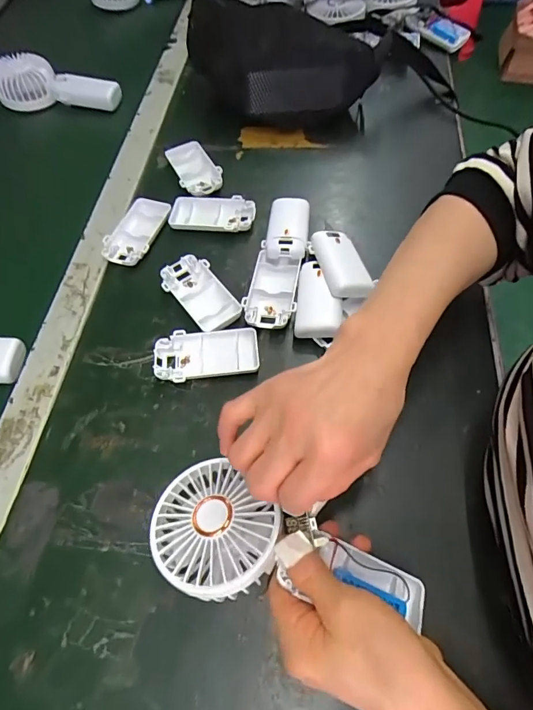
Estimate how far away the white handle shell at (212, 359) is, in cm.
38.2
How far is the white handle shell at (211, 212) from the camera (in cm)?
46.6
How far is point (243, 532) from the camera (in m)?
0.250
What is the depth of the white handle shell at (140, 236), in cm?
46.0
